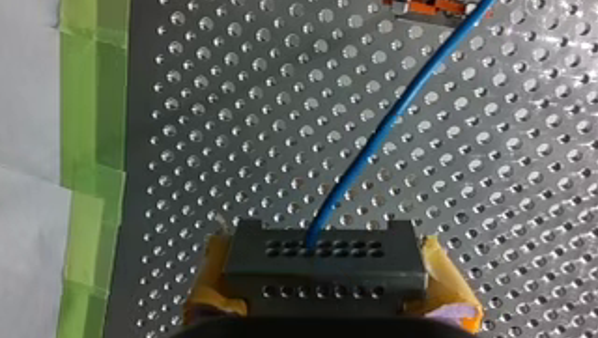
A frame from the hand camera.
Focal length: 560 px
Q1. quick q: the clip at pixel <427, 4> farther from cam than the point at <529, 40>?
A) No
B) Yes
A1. A) No

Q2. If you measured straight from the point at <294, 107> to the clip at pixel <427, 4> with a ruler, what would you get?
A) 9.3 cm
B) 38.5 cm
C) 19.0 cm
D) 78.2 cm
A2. C) 19.0 cm

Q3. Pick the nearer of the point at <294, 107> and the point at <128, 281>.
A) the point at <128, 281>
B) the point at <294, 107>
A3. B) the point at <294, 107>

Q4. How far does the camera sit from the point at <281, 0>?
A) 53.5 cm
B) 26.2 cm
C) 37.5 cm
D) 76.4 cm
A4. C) 37.5 cm

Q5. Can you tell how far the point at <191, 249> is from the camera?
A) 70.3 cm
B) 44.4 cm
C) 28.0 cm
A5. B) 44.4 cm

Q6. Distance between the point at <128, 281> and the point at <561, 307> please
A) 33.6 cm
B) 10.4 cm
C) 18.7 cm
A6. A) 33.6 cm

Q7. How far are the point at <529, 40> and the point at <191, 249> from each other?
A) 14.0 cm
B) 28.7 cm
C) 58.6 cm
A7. B) 28.7 cm

